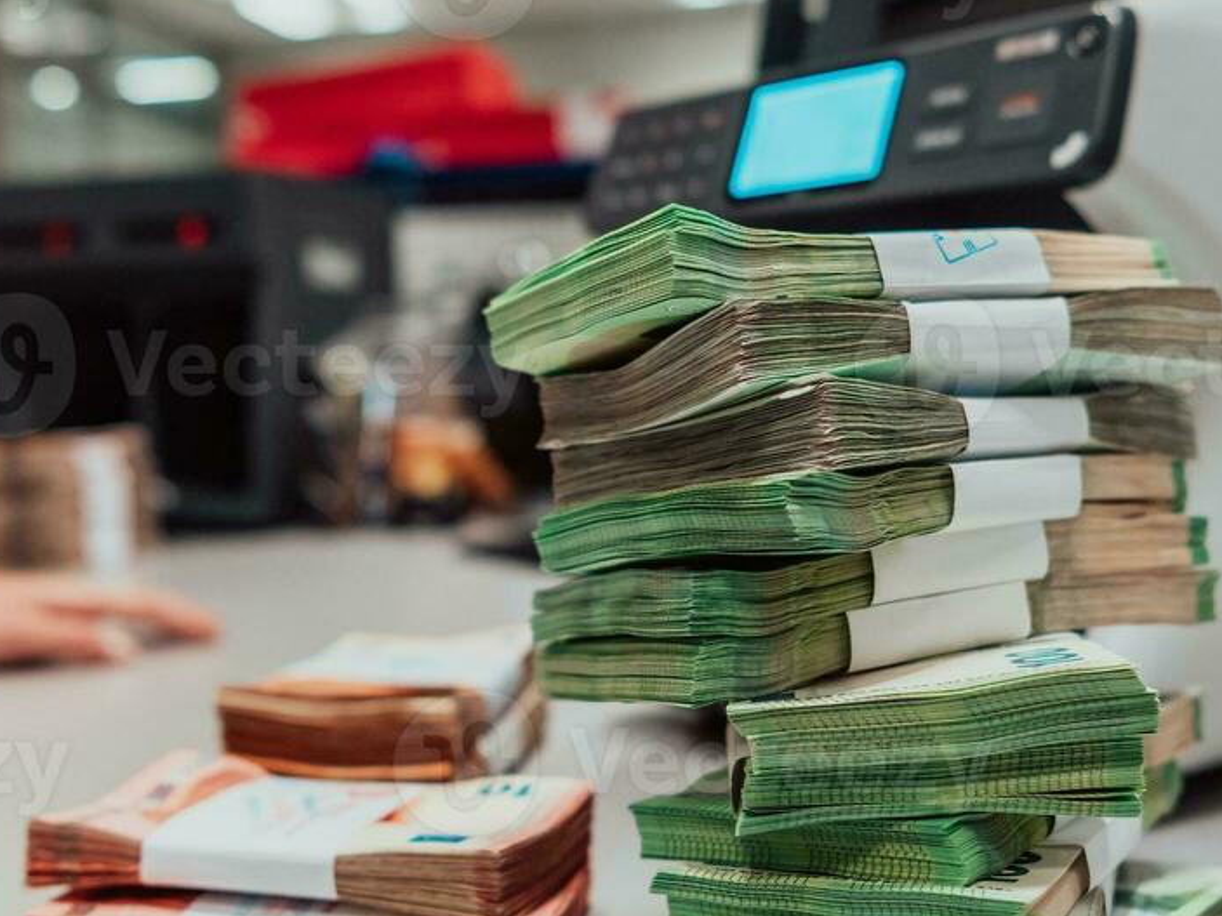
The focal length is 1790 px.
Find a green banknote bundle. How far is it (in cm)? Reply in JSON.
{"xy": [786, 270], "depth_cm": 37.2}
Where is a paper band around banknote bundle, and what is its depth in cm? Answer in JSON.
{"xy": [265, 836], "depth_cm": 41.8}
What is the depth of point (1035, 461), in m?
0.41
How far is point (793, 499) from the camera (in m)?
0.35
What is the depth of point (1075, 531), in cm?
42.2
